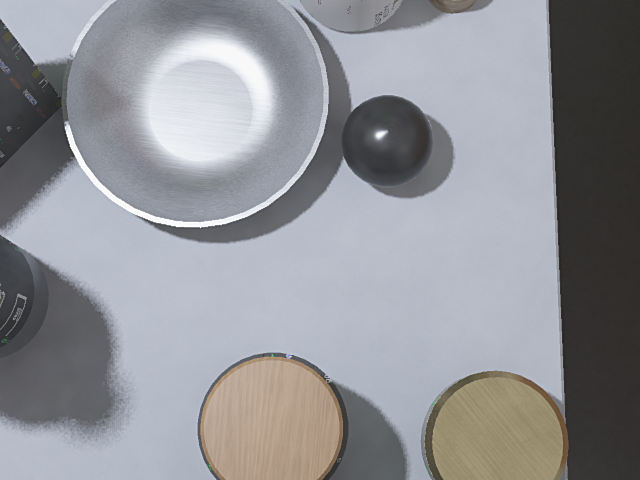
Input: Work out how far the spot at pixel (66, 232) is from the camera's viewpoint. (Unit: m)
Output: About 0.764 m from the camera.
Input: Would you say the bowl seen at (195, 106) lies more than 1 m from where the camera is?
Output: nope
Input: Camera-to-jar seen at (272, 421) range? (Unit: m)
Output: About 0.648 m from the camera.
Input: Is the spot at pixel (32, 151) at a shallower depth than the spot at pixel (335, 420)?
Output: nope
